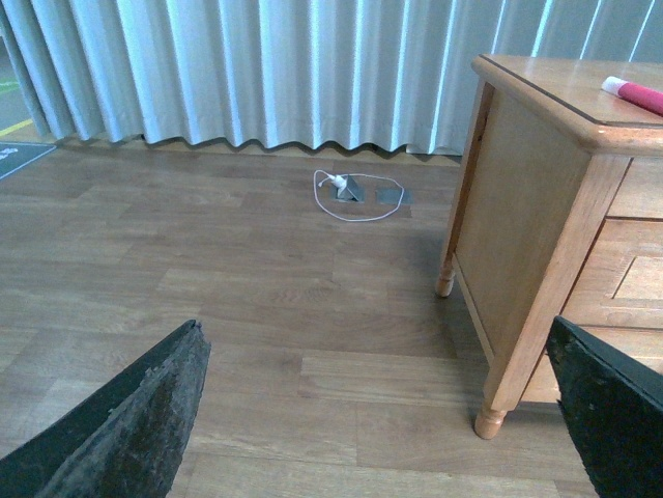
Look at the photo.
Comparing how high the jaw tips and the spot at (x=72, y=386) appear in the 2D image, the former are higher.
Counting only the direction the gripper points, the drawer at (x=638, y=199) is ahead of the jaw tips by 30 cm.
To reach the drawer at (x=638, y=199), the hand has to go right.
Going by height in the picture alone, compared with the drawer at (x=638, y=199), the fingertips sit lower.
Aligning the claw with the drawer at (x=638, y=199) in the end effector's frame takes 30 cm to the right and 9 cm down.
